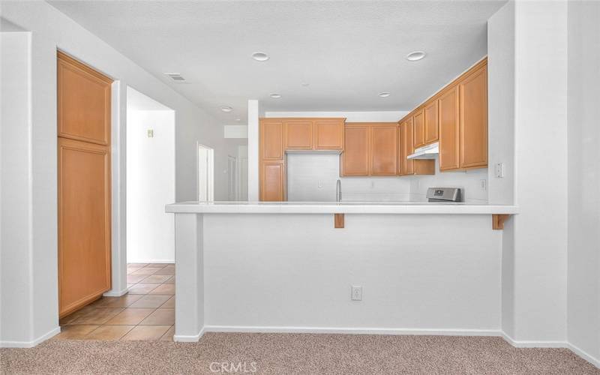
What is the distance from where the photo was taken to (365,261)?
2273 mm

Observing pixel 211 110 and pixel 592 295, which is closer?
pixel 592 295

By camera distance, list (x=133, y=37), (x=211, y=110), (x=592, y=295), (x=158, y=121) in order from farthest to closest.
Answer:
(x=211, y=110)
(x=158, y=121)
(x=133, y=37)
(x=592, y=295)

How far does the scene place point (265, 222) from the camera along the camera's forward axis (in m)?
2.30

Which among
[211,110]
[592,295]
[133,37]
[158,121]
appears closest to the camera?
[592,295]

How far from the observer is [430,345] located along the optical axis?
2.10 m

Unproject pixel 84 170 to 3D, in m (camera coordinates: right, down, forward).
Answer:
(-1.89, -0.15, 2.74)

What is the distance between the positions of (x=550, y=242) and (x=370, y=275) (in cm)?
118

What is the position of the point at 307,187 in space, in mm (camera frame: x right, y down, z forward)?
(123, 6, 5398)

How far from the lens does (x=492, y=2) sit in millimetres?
2174

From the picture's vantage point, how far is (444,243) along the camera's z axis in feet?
7.33

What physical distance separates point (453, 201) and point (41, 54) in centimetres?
397

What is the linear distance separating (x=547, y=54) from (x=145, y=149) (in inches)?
173

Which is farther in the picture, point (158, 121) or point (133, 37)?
point (158, 121)

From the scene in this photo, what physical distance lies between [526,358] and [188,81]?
409 centimetres

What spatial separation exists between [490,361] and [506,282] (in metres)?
0.54

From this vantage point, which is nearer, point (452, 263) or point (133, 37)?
point (452, 263)

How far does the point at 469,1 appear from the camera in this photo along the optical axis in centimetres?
218

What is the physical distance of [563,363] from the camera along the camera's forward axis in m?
1.88

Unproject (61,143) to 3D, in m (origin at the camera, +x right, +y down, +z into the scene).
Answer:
(-1.89, -0.35, 2.47)

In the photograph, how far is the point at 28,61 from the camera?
210cm

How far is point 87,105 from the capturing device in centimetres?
277

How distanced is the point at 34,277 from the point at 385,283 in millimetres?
2434
